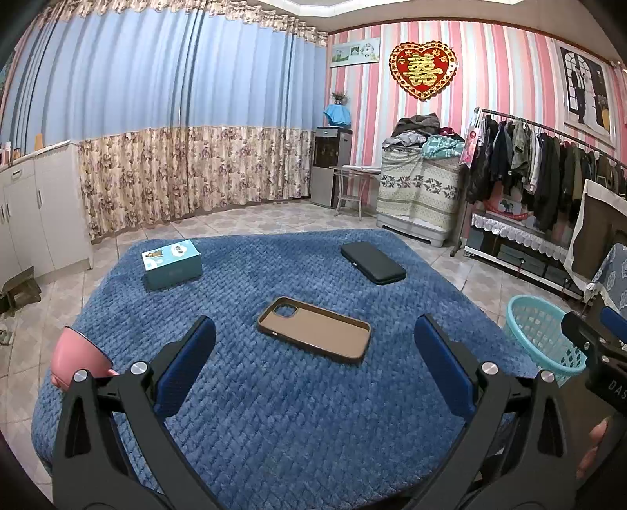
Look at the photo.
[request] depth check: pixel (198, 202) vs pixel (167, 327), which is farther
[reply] Pixel (198, 202)
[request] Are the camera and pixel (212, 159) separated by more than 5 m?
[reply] Nope
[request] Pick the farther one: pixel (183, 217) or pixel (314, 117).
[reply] Pixel (314, 117)
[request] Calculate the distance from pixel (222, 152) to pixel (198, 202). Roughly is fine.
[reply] Approximately 0.6 m
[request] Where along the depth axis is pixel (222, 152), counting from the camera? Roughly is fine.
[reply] Approximately 2.3 m
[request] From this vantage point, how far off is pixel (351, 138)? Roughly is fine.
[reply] Approximately 2.9 m
